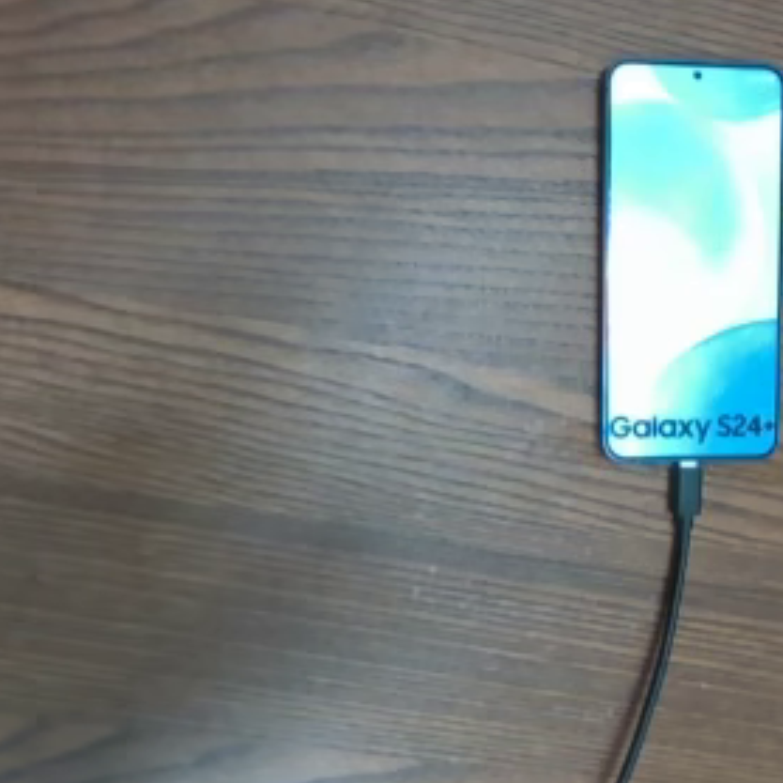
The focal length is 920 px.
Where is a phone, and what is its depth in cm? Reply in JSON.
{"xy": [694, 111], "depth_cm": 36.0}
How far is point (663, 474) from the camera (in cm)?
38.0
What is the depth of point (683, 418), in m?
0.37
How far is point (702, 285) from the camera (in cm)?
36.7
